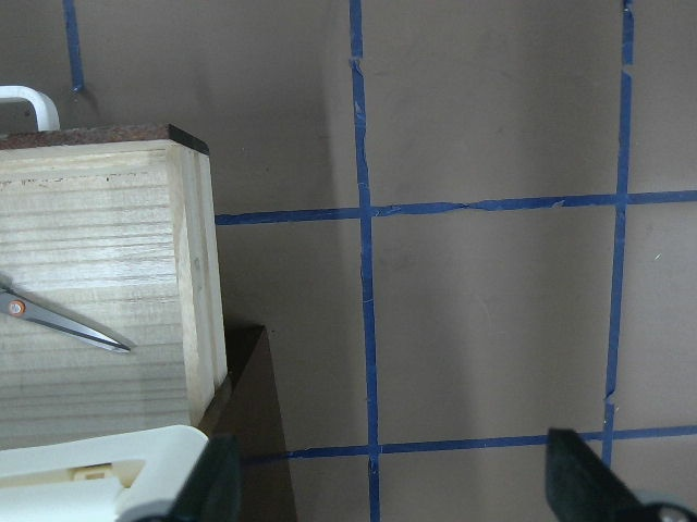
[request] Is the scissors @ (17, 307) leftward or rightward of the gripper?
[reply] Left.
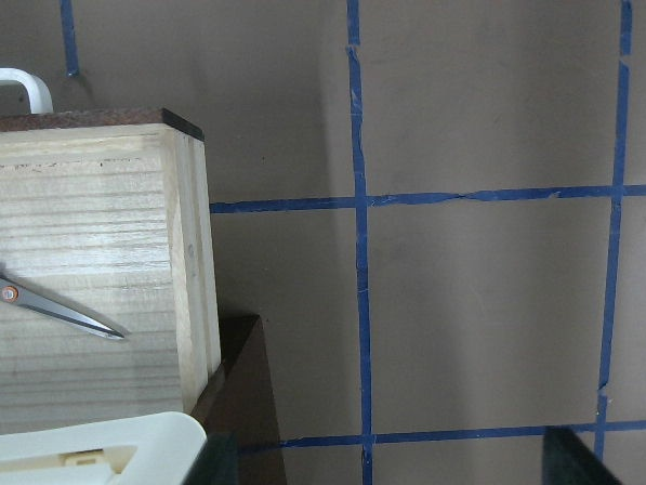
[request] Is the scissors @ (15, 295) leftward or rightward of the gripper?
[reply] Left.
